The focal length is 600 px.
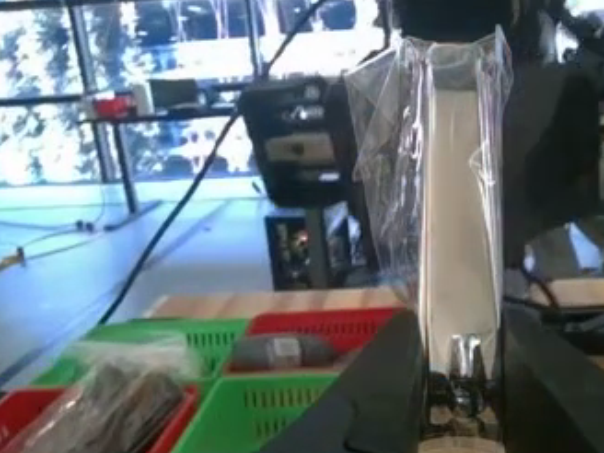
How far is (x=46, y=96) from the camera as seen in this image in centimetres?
497.0

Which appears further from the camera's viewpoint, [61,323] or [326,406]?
[61,323]

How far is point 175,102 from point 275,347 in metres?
4.137

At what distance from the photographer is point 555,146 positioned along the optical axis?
182mm

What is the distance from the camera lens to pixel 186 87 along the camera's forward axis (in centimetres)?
446.8

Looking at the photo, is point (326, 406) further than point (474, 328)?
No

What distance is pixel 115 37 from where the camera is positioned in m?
4.757

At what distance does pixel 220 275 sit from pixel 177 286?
0.236m

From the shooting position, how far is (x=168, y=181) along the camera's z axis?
481.8 cm

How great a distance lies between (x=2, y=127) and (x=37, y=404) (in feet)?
16.823

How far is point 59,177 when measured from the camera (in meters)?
5.103

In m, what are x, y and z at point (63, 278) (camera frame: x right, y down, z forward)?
(-1.337, 0.302, 3.710)

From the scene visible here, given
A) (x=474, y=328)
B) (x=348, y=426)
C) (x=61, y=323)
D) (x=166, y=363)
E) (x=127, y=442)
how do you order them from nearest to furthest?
(x=348, y=426), (x=474, y=328), (x=127, y=442), (x=166, y=363), (x=61, y=323)

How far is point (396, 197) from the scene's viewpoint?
107 millimetres

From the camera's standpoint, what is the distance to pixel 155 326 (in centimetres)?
60.4

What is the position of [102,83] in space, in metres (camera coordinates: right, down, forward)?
(-1.477, -1.083, 4.855)

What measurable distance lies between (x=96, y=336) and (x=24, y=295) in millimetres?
3191

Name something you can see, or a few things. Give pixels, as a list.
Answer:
- clear plastic sachet [452, 168]
